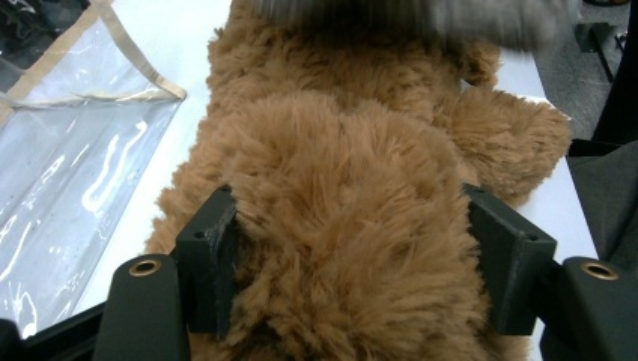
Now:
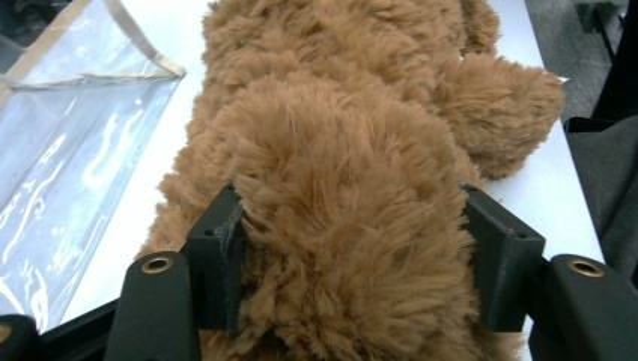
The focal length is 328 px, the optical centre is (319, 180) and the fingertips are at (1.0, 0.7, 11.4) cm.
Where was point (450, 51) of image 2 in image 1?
[450, 85]
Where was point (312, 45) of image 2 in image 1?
[313, 75]
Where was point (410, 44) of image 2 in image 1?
[410, 76]
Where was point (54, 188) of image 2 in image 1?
[52, 210]
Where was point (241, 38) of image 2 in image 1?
[245, 66]
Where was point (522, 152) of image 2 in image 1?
[524, 187]
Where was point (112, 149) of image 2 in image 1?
[111, 171]
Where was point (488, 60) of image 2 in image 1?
[487, 95]
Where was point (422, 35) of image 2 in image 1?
[422, 69]
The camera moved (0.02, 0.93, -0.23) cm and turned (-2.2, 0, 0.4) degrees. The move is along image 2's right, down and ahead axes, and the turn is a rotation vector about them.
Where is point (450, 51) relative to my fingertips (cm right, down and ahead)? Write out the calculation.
Same point in image 1: (450, 85)
Lens distortion: small
Corrected for the turn = (450, 85) rotated by (2.2, 0, -0.4) degrees = (451, 70)
Shift in y = 70 - 51 = 19 px
Pixels from centre = 70 - 180 = -110 px
Depth = (focal length × move down - pixels from centre × move ahead) / shift = (328 × 0.93 - (-110) × (-0.23)) / 19 = (305.04 - 25.3) / 19 = 279.74 / 19 = 14.7 cm
Right of the camera = (x - centre x) × depth / focal length = (450 - 319) × 14.7 / 328 = 5.9 cm
Down from the camera = (y - centre y) × depth / focal length = (51 - 180) × 14.7 / 328 = -5.8 cm
From the fingertips = (right, down, depth) - fingertips = (5.9, -5.8, 14.7) - (1.0, 0.7, 11.4) = (4.9, -6.5, 3.3) cm
Would the fingertips close on that exact spot? no
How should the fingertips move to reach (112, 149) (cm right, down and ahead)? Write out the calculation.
Same point in image 1: (111, 171)
Lens distortion: small
Corrected for the turn = (111, 171) rotated by (2.2, 0, -0.4) degrees = (111, 160)
Shift in y = 160 - 149 = 11 px
Pixels from centre = 160 - 180 = -20 px
Depth = (focal length × move down - pixels from centre × move ahead) / shift = (328 × 0.93 - (-20) × (-0.23)) / 11 = (305.04 - 4.6) / 11 = 300.44 / 11 = 27.3 cm
Right of the camera ≈ -17.4 cm
Down from the camera ≈ -2.6 cm
From the fingertips = (right, down, depth) - fingertips = (-17.4, -2.6, 27.3) - (1.0, 0.7, 11.4) = (-18.4, -3.3, 15.9) cm
Would the fingertips close on that exact spot? no
